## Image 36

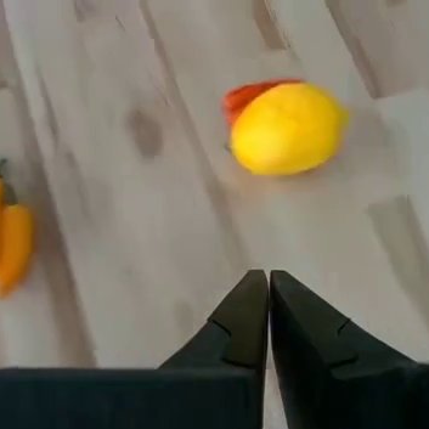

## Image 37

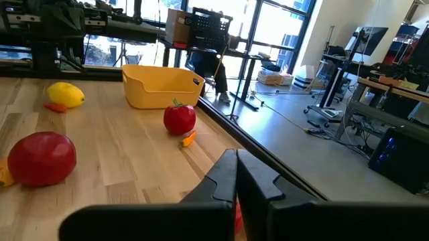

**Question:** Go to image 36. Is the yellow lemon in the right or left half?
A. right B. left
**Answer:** A. right

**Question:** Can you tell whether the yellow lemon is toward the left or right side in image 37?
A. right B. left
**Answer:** B. left

